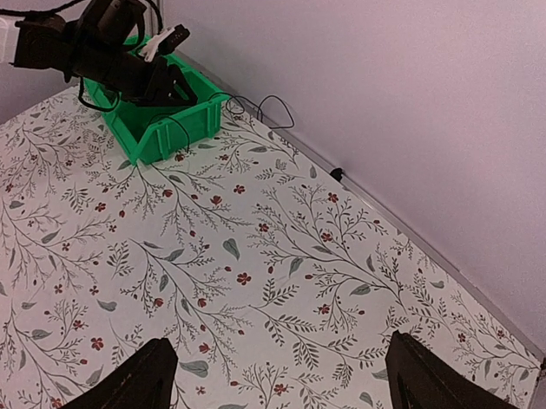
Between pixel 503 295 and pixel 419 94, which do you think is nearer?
pixel 419 94

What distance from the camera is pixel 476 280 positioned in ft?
1.350

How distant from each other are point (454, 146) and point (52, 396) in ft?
1.947

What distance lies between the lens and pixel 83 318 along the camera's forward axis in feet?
0.954

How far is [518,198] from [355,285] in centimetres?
25.7

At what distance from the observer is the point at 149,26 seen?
654 mm

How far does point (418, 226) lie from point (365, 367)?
25.5 cm

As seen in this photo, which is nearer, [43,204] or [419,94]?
[419,94]

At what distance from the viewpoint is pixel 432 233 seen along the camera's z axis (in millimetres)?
440

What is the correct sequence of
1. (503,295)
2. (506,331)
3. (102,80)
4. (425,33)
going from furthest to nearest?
(503,295), (506,331), (102,80), (425,33)

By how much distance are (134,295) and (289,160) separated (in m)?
0.321

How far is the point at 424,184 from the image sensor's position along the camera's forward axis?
16.10 inches

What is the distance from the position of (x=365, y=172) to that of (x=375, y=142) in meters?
0.063

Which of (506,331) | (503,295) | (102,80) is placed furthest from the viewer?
(503,295)

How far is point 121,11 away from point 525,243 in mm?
618

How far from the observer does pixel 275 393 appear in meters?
0.281

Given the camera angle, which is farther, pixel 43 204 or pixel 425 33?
pixel 43 204

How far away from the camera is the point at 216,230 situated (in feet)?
1.296

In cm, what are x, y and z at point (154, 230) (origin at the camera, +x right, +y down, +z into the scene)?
(-16.0, 3.6, 38.0)

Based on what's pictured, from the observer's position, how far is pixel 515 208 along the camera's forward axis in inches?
12.16

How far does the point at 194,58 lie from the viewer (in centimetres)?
65.2

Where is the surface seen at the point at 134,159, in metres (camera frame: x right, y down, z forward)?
(-0.211, -0.069, 0.412)

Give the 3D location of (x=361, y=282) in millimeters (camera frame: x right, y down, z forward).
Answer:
(120, 105, 380)
